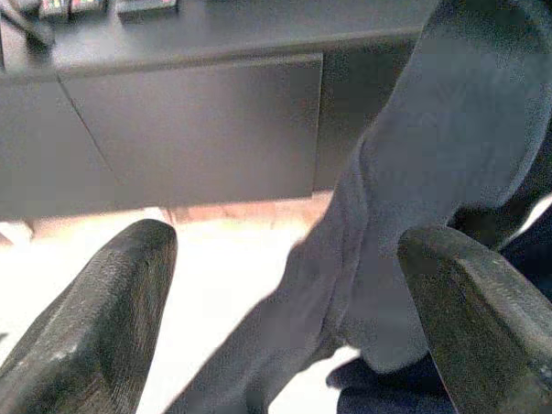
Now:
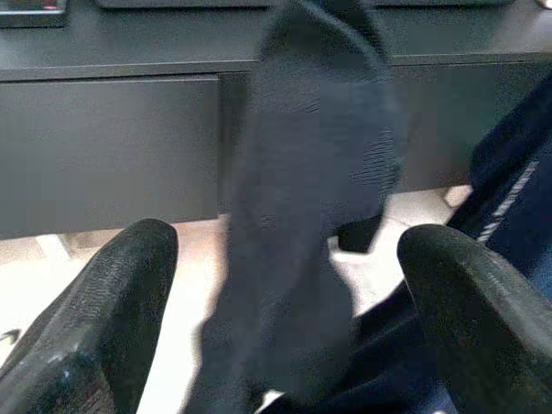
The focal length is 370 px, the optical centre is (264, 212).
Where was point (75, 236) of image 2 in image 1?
[174, 211]
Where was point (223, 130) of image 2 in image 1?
[323, 110]
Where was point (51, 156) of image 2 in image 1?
[163, 138]
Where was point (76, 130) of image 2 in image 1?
[185, 114]
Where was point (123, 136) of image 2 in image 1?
[227, 119]
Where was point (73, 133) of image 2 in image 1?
[183, 116]
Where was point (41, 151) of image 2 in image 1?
[155, 134]
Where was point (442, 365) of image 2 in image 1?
on the gripper
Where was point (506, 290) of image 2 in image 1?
on the gripper
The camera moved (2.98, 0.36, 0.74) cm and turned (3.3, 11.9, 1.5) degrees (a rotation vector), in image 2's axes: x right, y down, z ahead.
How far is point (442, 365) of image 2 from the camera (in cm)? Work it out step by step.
Same point in image 1: it moves with the camera, so can't triangulate
Estimated depth ≈ 8.1 cm
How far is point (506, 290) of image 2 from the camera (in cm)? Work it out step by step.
Same point in image 1: it moves with the camera, so can't triangulate
Estimated depth ≈ 6.6 cm
